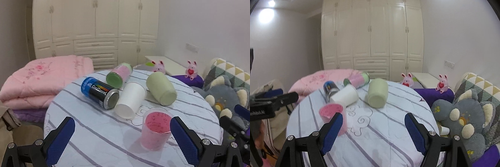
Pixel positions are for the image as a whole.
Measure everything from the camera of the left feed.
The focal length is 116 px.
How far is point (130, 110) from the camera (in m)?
0.267
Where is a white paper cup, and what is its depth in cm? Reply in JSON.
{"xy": [131, 99], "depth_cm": 27.6}
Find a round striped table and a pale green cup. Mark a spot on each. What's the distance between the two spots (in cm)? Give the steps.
Round striped table: pixel (105, 148), depth ~ 20.6 cm
Pale green cup: pixel (161, 90), depth ~ 32.4 cm
Gap in the image plane ~ 18.7 cm
Depth gap = 32.4 - 20.6 = 11.8 cm
Distance = sqrt(gap in the image plane**2 + depth gap**2) = sqrt(18.7**2 + 11.8**2) = 22.1 cm
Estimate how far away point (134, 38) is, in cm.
199.0
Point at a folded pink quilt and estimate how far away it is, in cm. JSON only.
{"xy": [45, 81], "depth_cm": 77.1}
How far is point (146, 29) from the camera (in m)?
1.941
